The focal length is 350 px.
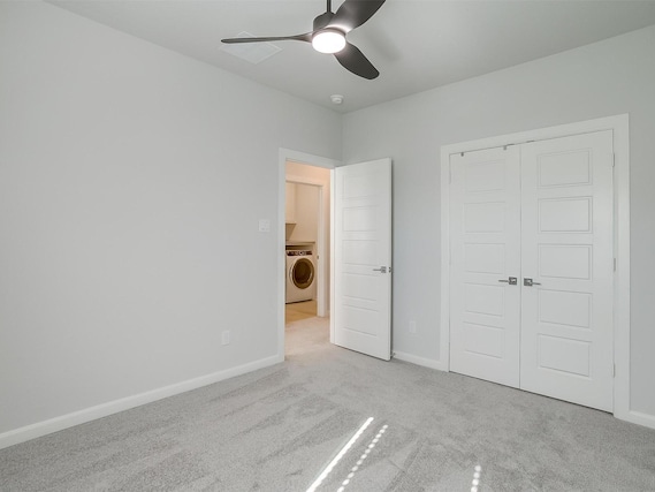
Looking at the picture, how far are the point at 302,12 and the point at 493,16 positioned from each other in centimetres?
120

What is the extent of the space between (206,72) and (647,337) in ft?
12.3

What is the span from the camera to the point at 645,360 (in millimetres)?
2270

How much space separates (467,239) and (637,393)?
5.03 ft

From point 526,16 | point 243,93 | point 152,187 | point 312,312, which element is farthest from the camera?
point 312,312

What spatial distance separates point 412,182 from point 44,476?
3.34 m

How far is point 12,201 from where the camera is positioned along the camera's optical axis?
6.63 ft

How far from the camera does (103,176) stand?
234 centimetres

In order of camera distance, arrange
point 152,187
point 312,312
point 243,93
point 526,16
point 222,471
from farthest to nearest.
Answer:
point 312,312
point 243,93
point 152,187
point 526,16
point 222,471

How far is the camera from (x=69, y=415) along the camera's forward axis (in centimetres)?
221

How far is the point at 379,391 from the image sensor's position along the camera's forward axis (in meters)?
2.75

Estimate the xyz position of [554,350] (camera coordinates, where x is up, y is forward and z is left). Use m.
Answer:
(-0.80, 2.62, -1.73)

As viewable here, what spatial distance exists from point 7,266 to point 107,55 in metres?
1.49

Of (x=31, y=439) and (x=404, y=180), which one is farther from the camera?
(x=404, y=180)

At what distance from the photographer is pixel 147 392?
2.55 m

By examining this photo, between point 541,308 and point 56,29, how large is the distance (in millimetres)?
3839

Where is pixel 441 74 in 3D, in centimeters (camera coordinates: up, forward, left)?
(147, 295, -98)

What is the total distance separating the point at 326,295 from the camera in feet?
18.2

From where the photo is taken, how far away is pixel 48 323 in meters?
2.14

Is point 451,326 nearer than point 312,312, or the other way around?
point 451,326

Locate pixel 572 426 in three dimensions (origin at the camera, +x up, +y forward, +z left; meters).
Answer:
(-1.17, 2.22, -1.58)

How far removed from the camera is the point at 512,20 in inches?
86.9

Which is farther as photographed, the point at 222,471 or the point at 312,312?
the point at 312,312
